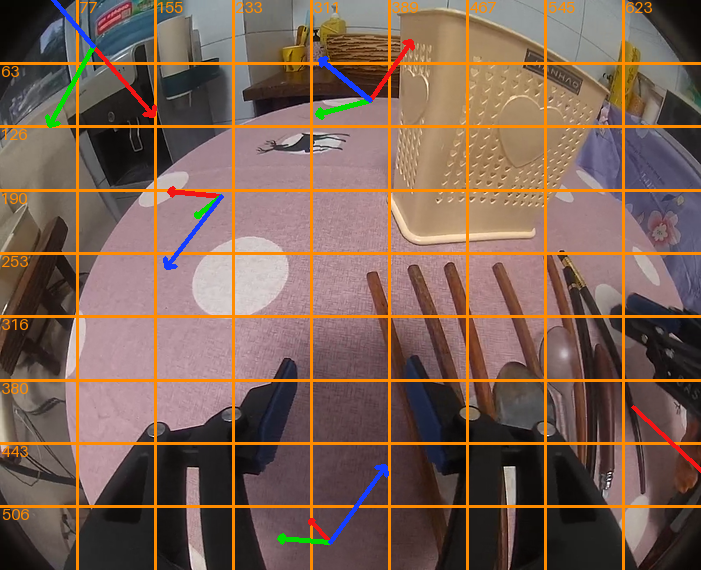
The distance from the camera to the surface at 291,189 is 225 millimetres.
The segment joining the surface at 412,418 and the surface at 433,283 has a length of 87 millimetres.
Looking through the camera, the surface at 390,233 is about 193 millimetres away.
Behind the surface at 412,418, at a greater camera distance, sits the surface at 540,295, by 43 millimetres.
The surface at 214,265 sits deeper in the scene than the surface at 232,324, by 26 millimetres.
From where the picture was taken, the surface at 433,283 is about 169 millimetres away.
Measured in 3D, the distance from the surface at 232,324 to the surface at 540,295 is 213 millimetres.
